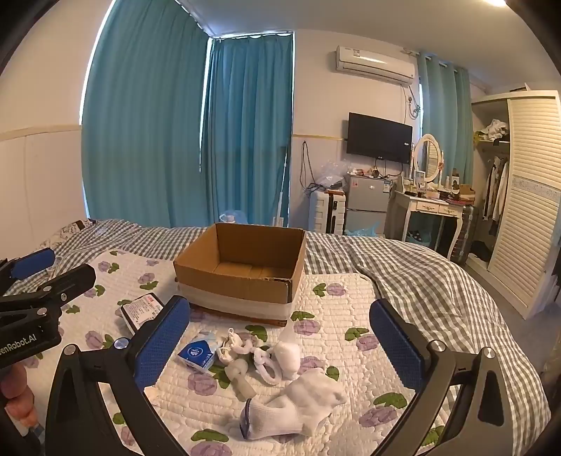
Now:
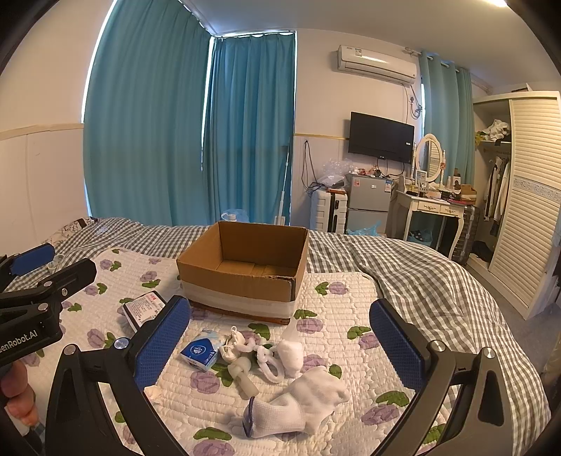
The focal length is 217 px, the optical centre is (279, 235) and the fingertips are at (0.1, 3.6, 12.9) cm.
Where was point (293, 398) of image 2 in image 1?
[290, 400]
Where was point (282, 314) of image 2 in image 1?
[280, 315]
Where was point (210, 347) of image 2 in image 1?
[207, 349]
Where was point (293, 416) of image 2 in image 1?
[290, 417]
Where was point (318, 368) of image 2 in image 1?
[315, 370]
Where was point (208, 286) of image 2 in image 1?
[205, 288]
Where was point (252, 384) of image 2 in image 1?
[249, 386]
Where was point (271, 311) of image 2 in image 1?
[269, 313]
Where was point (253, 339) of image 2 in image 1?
[250, 341]
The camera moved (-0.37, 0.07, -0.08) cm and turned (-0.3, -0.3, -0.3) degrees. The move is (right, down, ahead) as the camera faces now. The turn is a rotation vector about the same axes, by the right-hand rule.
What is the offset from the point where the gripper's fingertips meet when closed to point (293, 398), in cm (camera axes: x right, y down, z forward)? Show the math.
Match in image 1: (290, 400)
Lens distortion: too large to triangulate
Estimated depth ≈ 20.3 cm
Right of the camera ≈ 1.6 cm
Down from the camera ≈ 19.3 cm
From the fingertips = (right, down, depth) − fingertips = (1.6, 19.3, 20.3) − (0.1, 3.6, 12.9) = (1.5, 15.7, 7.4) cm
Would closing now pinch that exact spot? no
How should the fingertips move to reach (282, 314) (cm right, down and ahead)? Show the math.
Match in image 1: (280, 315)
Lens distortion: small
Corrected for the turn = (280, 315) rotated by (0.3, 0.3, 0.3) degrees = (281, 314)
Disparity in x = 281 − 282 = -1 px, too small to triangulate
Estimated depth ≈ 35.9 cm
Right of the camera ≈ 0.5 cm
Down from the camera ≈ 13.7 cm
From the fingertips = (right, down, depth) − fingertips = (0.5, 13.7, 35.9) − (0.1, 3.6, 12.9) = (0.4, 10.1, 23.0) cm
Would closing now pinch that exact spot? no
